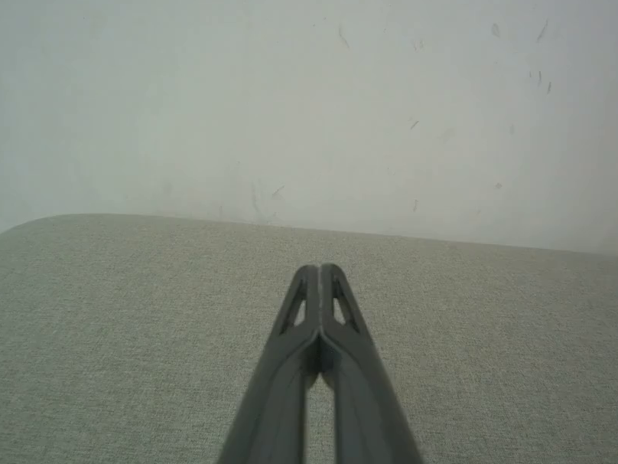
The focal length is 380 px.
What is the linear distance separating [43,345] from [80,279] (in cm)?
8.6

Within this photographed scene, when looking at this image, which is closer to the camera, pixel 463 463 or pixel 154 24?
pixel 463 463

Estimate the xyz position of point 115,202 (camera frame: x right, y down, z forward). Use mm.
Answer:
(-323, -49, 650)

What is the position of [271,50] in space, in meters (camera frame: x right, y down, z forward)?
(-0.051, -0.249, 0.516)

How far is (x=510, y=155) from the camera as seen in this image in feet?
1.84

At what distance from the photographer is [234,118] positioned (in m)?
0.57

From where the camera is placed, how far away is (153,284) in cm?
35.4

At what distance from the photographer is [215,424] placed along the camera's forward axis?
0.764ft

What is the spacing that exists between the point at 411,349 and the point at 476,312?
8.7cm

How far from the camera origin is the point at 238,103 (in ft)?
1.82

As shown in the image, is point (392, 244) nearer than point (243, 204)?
Yes

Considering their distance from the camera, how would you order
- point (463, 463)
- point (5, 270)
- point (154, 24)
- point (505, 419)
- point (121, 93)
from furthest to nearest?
point (121, 93)
point (154, 24)
point (5, 270)
point (505, 419)
point (463, 463)

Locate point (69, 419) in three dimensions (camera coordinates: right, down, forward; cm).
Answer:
(-14.5, 11.3, 23.6)

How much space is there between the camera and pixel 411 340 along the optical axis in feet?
0.97

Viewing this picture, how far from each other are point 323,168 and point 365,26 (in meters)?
0.21

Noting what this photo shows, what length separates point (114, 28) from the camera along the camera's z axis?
1.697 feet

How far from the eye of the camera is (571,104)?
0.52 meters

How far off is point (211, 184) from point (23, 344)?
37.4cm

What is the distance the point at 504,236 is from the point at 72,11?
2.400 feet

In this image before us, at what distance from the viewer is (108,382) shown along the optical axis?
25.8 centimetres

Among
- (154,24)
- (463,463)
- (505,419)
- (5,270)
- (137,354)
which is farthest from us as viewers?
(154,24)

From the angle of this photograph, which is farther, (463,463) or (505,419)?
(505,419)

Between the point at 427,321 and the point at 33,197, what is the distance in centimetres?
67.4
